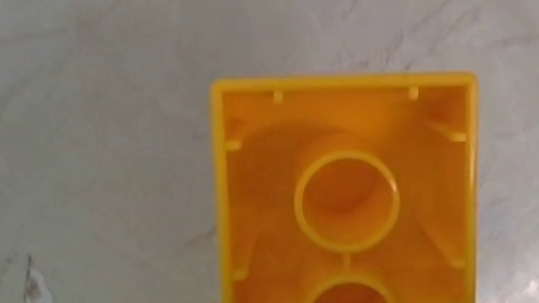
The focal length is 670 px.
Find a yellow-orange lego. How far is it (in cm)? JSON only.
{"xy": [344, 172], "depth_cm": 8.5}
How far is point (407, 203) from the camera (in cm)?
9.1
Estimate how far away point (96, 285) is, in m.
0.136
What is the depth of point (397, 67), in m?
0.145
